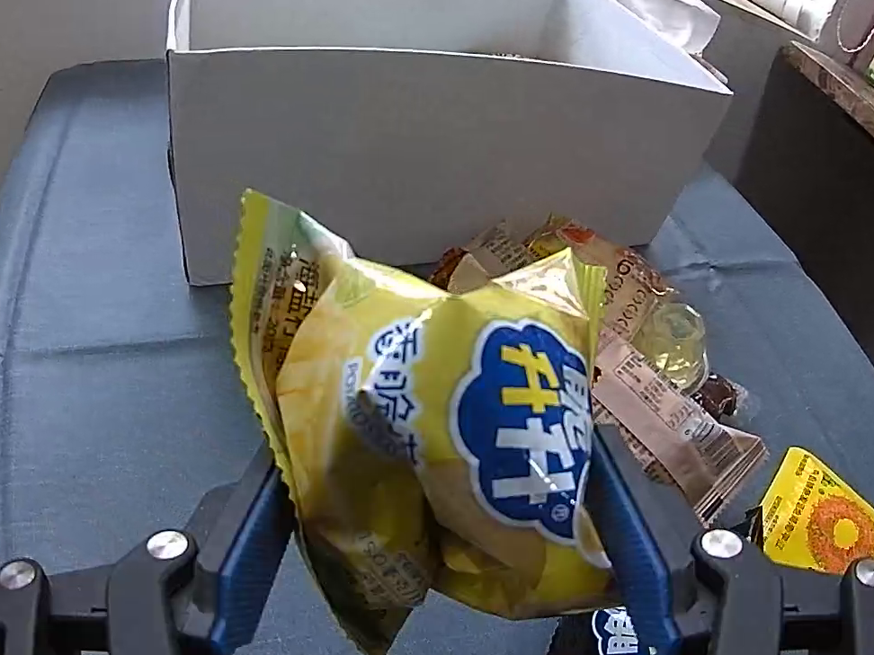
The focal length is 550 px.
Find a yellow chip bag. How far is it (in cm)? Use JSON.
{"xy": [423, 417], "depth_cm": 8.3}
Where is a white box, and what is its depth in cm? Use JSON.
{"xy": [353, 81], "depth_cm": 19.6}
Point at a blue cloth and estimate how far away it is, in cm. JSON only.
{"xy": [93, 405], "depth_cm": 19.2}
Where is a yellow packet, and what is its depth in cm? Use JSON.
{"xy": [817, 523], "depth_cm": 21.2}
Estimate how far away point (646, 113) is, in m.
0.26
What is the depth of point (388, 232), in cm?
26.5
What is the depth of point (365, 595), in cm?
9.5
